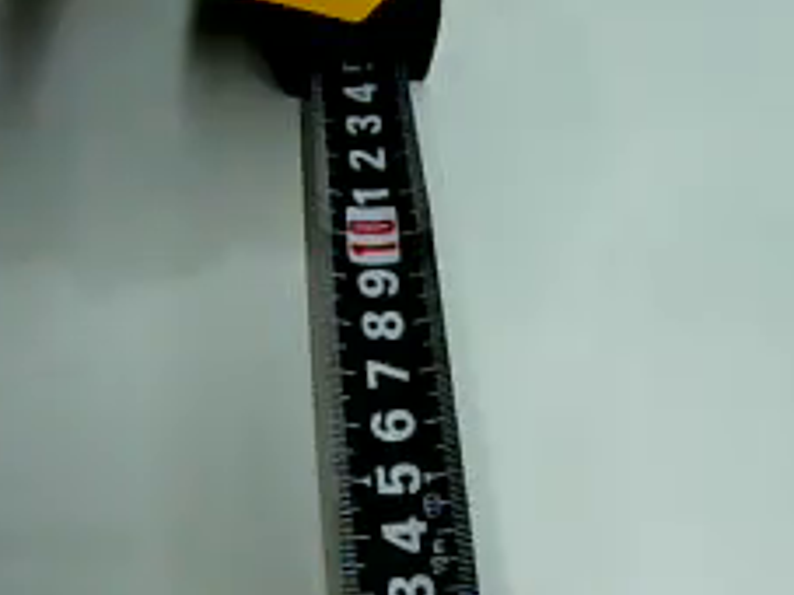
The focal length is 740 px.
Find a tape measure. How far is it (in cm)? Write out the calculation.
Position in the image: (397, 498)
Opposite edges: (324, 426), (453, 410)
Apparent size = sqrt((453 - 324)^2 + (426 - 410)^2) = 130 px
True size ≈ 2.2 cm
Distance from the camera = focal length * true size / apparent size = 740 * 2.2 / 130 = 12.5 cm
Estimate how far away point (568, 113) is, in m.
0.172
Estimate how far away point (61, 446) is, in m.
0.146
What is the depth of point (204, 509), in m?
0.141
